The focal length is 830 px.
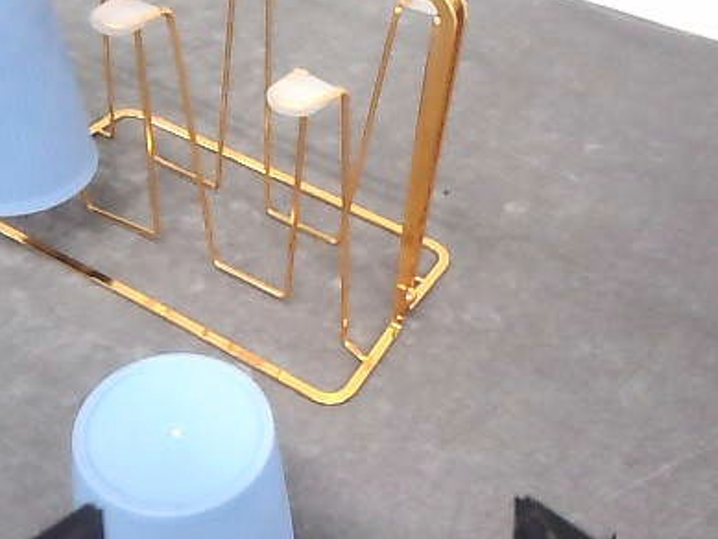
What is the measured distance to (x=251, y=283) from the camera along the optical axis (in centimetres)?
42.5

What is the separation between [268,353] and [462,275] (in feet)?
0.386

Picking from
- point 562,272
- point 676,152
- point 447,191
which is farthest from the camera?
point 676,152

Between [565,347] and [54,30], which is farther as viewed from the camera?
[565,347]

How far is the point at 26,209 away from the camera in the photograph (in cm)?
38.6

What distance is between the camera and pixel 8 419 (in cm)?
35.2

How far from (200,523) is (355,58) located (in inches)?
17.25

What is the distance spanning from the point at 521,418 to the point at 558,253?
0.120 metres

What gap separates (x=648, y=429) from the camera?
0.387 metres

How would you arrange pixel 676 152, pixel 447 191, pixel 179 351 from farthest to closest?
pixel 676 152 > pixel 447 191 > pixel 179 351

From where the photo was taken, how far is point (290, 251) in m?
0.393

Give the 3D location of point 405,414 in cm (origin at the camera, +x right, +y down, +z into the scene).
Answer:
(2.1, 6.6, 37.8)

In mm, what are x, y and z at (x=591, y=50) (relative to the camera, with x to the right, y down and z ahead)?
(169, -158, 636)

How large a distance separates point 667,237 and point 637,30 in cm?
24.4

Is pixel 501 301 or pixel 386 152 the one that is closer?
pixel 501 301

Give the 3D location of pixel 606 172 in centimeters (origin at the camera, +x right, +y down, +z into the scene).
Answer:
(15.1, -5.9, 52.9)

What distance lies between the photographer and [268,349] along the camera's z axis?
1.302ft

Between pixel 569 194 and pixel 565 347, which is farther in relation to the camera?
pixel 569 194

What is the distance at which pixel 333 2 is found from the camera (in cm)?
65.5

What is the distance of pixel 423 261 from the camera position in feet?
1.486

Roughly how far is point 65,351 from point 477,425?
19.4 cm

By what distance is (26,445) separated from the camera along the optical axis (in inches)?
13.54

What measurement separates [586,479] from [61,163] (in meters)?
0.275
